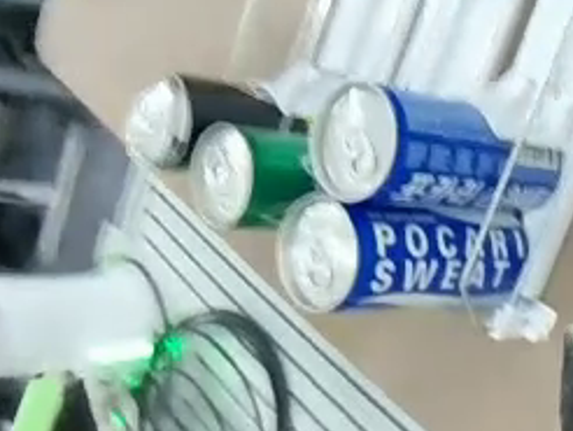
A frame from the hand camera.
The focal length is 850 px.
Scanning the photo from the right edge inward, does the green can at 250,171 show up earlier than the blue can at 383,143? no
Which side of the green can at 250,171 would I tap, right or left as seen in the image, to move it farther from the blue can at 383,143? right
